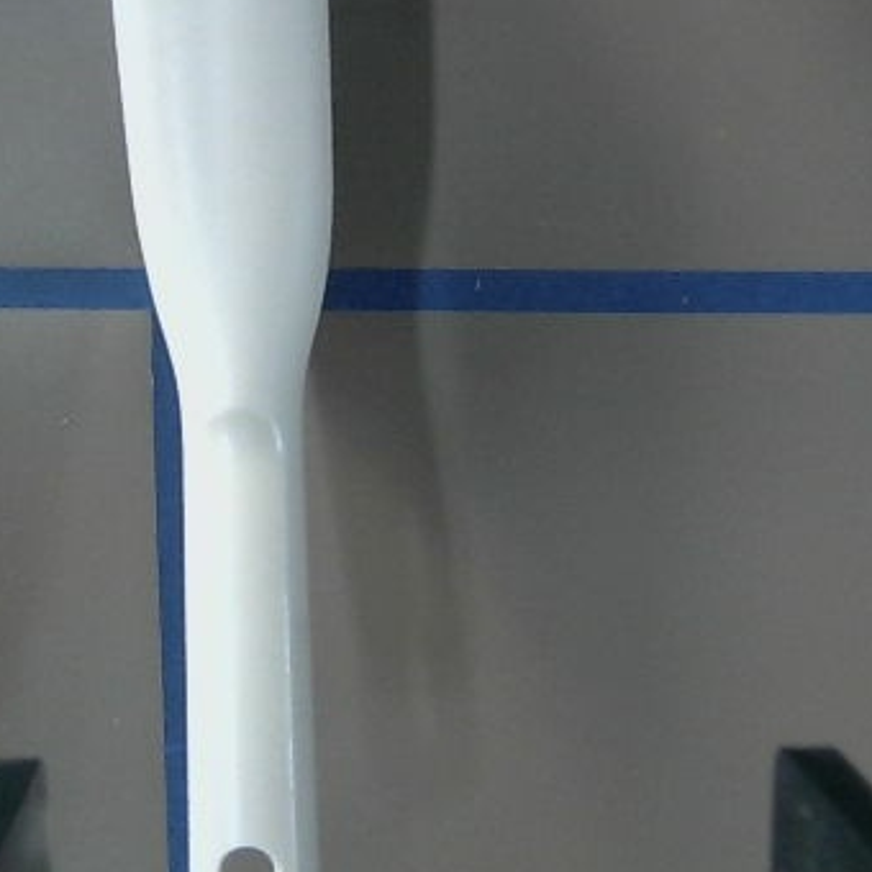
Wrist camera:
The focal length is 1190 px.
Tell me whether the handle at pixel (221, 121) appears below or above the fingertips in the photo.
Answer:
In the photo, the handle at pixel (221, 121) is above the fingertips.
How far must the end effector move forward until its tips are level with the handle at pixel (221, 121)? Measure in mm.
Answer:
The handle at pixel (221, 121): 61 mm.
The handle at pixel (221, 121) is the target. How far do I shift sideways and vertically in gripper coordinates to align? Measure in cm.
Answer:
Shift 2.9 cm left and 9.4 cm up.
